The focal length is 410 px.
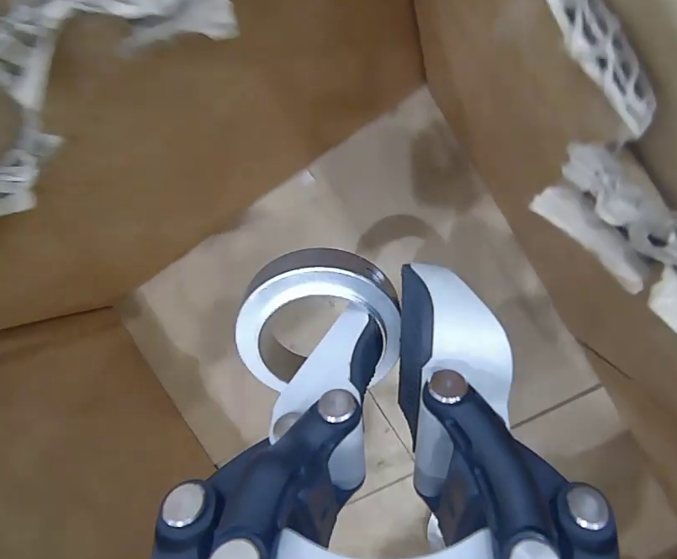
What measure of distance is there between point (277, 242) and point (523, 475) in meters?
0.185

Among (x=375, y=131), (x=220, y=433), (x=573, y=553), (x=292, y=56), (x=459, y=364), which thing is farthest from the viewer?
(x=220, y=433)

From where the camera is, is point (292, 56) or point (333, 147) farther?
point (333, 147)

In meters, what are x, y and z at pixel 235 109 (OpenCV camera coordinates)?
(-0.033, -0.053, 0.133)

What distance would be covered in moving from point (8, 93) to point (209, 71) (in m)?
0.043

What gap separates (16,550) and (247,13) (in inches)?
8.03

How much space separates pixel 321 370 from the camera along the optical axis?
3.90 inches

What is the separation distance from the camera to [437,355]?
0.091 meters

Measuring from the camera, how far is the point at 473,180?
0.648 feet

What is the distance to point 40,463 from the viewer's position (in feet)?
0.623

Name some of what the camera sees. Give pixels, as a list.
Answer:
- flat metal ring (274, 315)

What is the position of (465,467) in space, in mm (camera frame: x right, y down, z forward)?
(23, 35, 73)

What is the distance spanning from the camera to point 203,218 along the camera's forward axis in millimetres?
210

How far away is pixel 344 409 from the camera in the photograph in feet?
0.272

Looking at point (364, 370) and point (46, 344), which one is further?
point (46, 344)

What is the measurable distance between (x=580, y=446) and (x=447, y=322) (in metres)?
0.165

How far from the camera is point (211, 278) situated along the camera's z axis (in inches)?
9.68

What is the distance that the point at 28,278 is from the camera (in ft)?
0.549
